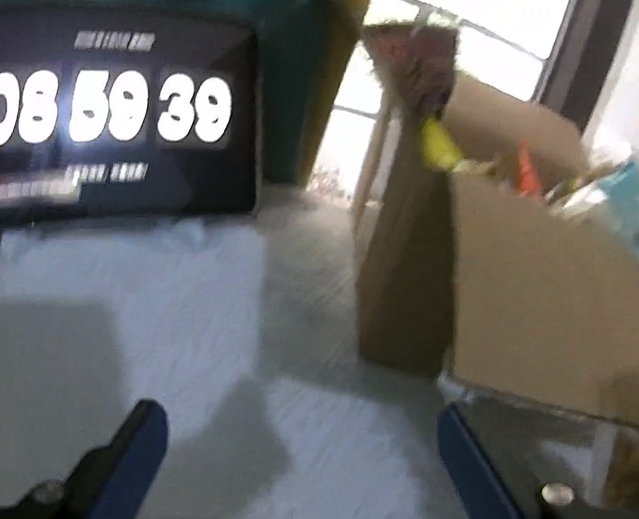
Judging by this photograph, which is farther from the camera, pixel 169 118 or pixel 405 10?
pixel 405 10

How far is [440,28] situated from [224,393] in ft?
0.947

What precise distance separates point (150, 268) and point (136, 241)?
3.3cm

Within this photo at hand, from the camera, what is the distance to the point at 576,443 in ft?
0.757

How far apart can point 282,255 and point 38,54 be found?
24.8 centimetres

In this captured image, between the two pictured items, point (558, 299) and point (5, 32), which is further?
point (5, 32)

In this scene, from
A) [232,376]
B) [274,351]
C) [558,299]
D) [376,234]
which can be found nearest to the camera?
[558,299]

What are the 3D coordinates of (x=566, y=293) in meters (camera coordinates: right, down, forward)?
(0.111, 0.013, 0.167)

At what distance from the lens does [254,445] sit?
7.30 inches

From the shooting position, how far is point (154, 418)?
10.0 centimetres

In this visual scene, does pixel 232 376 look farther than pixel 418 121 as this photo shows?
No

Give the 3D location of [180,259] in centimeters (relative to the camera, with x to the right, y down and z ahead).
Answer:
(-9.7, -0.1, 28.7)

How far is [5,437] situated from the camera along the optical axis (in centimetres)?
13.9

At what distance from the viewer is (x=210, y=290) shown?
0.270m

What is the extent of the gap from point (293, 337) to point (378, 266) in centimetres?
6.9

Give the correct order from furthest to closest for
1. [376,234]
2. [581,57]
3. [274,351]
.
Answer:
[581,57], [376,234], [274,351]

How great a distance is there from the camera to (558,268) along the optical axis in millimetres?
174

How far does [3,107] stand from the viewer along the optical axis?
22.0cm

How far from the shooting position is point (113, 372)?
192 millimetres

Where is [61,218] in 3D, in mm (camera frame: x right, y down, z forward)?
(-179, -32, 256)

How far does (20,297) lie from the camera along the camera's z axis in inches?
8.18

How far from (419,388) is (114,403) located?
0.585ft

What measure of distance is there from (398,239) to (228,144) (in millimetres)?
169
